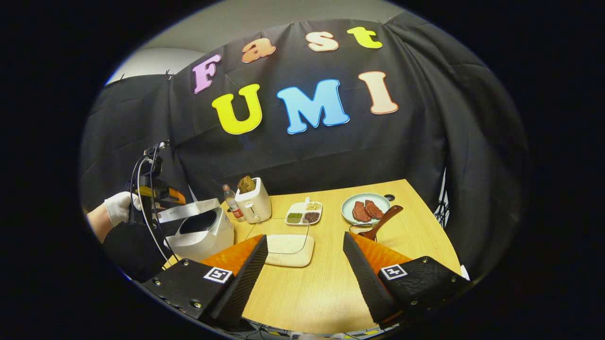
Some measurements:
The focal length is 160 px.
Report the depth value at the plate at (353, 201). A rough figure will do. -> 625 mm
Depth order question: does pixel (396, 136) come after the wooden spoon at (380, 221) going away from the camera? Return a boolean. -> true
What's the camera's distance to pixel (194, 135)? A rough figure will do. -> 847 mm
Is pixel (294, 243) located more distant from the camera compared to pixel (294, 166)? Return a boolean. -> false
What's the camera depth reading for pixel (220, 199)? A rough figure will do. -> 1042 mm
Please tell me whether pixel (235, 118) or pixel (349, 216) is farther from the camera. -> pixel (235, 118)
